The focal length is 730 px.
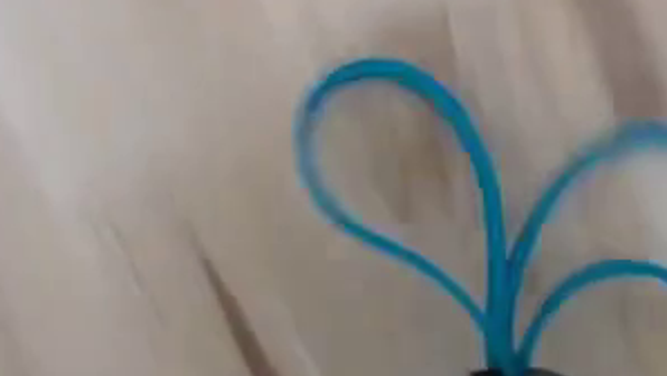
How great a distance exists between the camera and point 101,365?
121 mm

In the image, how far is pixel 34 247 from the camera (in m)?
0.123

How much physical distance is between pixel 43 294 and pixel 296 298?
41 mm

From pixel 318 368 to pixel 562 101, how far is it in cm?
5.9

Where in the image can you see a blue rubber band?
[500,222]

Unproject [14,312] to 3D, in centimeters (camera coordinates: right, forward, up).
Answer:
(-5.1, 12.3, -2.0)

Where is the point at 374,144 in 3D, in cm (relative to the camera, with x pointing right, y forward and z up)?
(0.7, 11.8, 0.7)

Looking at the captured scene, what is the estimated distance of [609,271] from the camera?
114 mm

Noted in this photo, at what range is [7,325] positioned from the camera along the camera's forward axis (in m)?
0.123

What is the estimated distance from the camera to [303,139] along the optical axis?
11.9 centimetres

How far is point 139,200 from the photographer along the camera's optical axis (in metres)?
0.121

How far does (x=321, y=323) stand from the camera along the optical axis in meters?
0.118

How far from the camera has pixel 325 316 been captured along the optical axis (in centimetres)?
11.8

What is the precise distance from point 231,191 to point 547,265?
0.172ft

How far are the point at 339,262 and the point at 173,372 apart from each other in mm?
33
